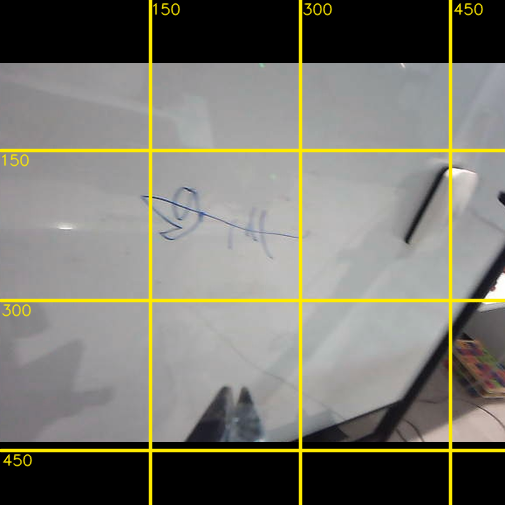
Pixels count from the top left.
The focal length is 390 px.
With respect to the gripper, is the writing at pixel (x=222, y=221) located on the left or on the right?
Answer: Left.
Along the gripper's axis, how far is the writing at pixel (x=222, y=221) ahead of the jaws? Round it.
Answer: 11 in.
